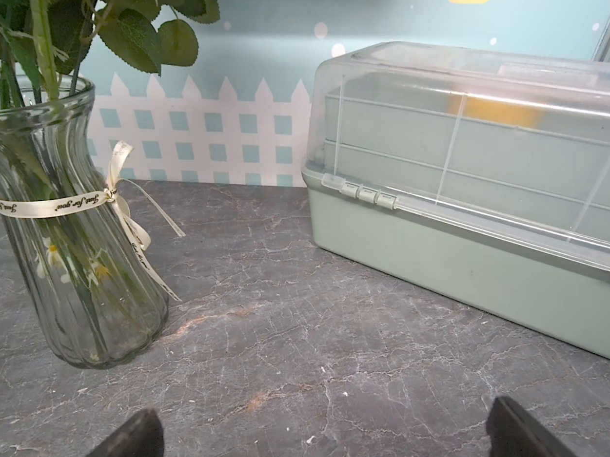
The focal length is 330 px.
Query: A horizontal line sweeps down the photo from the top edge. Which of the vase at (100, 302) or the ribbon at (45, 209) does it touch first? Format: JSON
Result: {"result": "the ribbon"}
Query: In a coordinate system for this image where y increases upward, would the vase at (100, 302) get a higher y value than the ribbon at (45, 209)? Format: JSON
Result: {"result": "no"}
